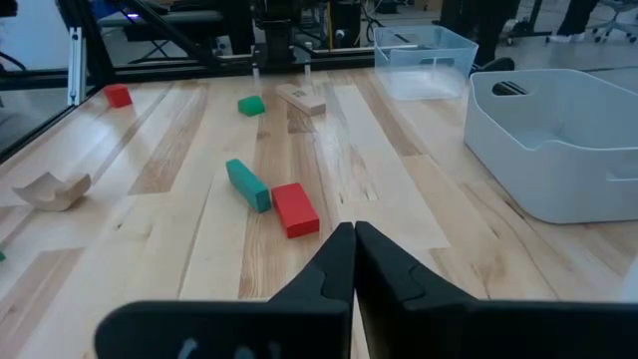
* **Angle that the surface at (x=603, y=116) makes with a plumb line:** 5 deg
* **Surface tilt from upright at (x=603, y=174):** 5 deg
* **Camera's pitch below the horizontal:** 35 deg
